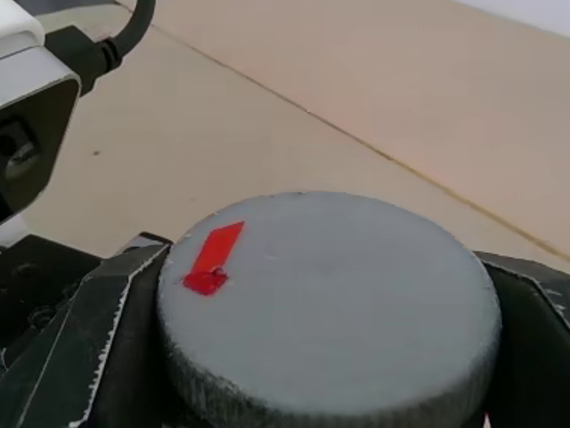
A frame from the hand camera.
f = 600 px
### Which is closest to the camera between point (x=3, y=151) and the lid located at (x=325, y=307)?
lid located at (x=325, y=307)

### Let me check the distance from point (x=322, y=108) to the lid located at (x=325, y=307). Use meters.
0.409

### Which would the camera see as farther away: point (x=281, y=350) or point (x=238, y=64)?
point (x=238, y=64)

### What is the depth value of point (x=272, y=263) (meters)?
0.087

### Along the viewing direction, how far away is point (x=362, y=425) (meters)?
0.068

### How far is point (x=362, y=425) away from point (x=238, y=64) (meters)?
0.506

